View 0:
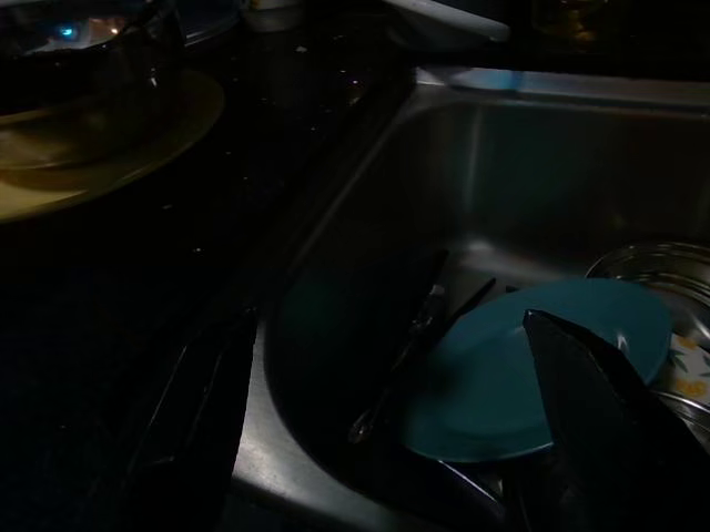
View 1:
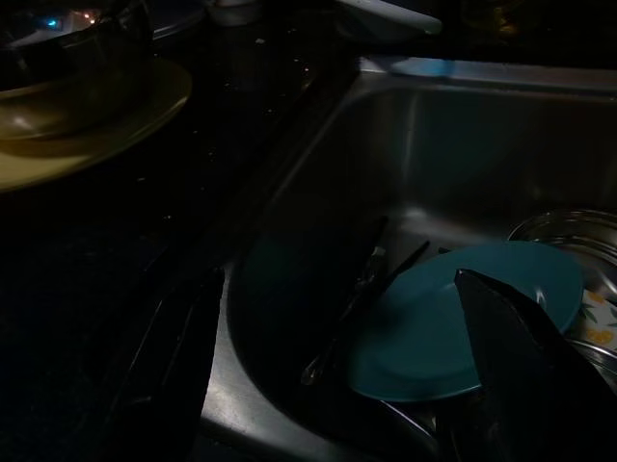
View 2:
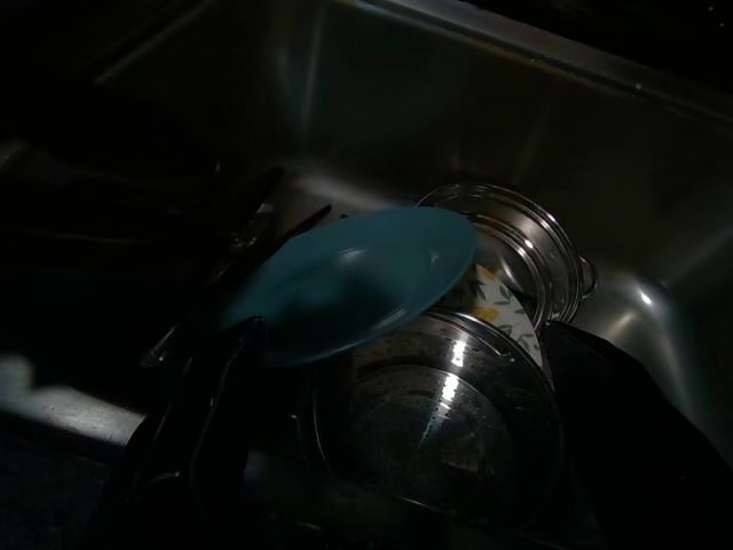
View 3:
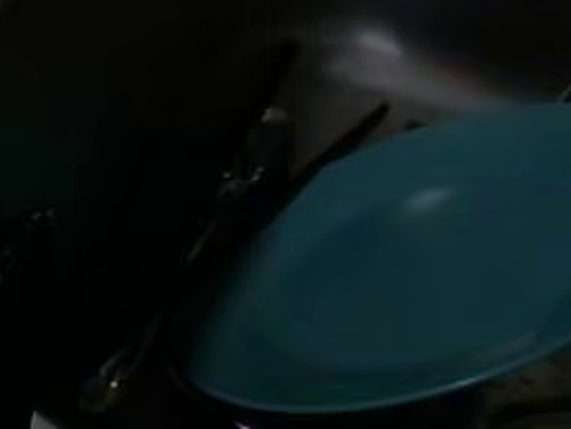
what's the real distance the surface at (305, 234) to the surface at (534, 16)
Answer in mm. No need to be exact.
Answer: Approx. 174 mm.
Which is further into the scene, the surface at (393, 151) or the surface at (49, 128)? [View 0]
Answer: The surface at (393, 151).
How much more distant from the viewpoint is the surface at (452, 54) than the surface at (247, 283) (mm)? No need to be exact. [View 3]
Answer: Approx. 89 mm.
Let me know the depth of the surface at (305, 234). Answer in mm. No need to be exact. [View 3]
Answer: Approx. 427 mm.
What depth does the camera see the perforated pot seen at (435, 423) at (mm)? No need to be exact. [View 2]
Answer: Approx. 321 mm.
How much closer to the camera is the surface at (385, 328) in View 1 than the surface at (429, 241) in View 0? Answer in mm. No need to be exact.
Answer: 94 mm.
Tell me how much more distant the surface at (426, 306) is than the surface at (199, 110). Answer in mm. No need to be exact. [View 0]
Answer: Approx. 160 mm.
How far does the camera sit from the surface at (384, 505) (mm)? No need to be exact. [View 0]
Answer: Approx. 158 mm.
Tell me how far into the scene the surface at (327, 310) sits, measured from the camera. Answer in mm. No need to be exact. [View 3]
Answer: Approx. 392 mm.
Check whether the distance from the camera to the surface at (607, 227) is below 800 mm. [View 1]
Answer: Yes.
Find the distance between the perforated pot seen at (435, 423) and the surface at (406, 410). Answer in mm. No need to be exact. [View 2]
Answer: Approx. 22 mm.
